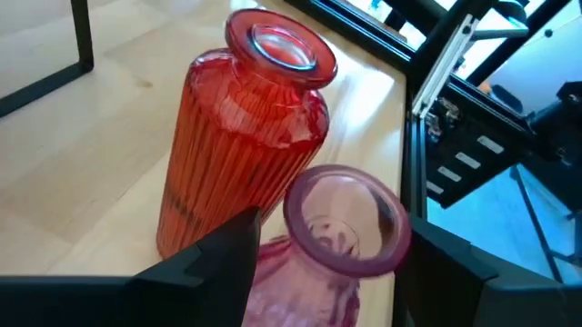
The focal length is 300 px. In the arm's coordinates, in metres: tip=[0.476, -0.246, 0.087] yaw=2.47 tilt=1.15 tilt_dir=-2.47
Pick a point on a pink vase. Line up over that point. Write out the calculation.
Pink vase: pixel (346, 222)
Spot straight below the gripper: (320, 217)
Error right in the image ≈ -0.004 m
Error up in the image ≈ -0.015 m
Image right, in the arm's axes = (cos(yaw), sin(yaw)) = (cos(2.47), sin(2.47)) = (-0.783, 0.622)
Image up, in the arm's axes = (-sin(yaw), cos(yaw)) = (-0.622, -0.783)
Move = error right × image right + error up × image up = -0.004 × (-0.783, 0.622) + (-0.015) × (-0.622, -0.783) = (0.012, 0.009) m
Target = tip + move = (0.476, -0.246) + (0.012, 0.009) = (0.488, -0.237) m
Distance to move = √(0.012² + 0.009²) = 0.015 m
Lined up to begin with (within 0.02 m)? 0.015 < 0.02, so yes
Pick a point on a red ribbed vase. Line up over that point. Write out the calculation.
Red ribbed vase: pixel (242, 144)
Spot straight below the gripper: (320, 217)
Error right in the image ≈ -0.037 m
Error up in the image ≈ 0.002 m
Image right, in the arm's axes = (cos(yaw), sin(yaw)) = (cos(2.47), sin(2.47)) = (-0.783, 0.622)
Image up, in the arm's axes = (-sin(yaw), cos(yaw)) = (-0.622, -0.783)
Move = error right × image right + error up × image up = -0.037 × (-0.783, 0.622) + 0.002 × (-0.622, -0.783) = (0.028, -0.025) m
Target = tip + move = (0.476, -0.246) + (0.028, -0.025) = (0.504, -0.271) m
Distance to move = √(0.028² + (-0.025)²) = 0.038 m
Lined up to begin with (within 0.02 m)? 0.038 ≥ 0.02, so no
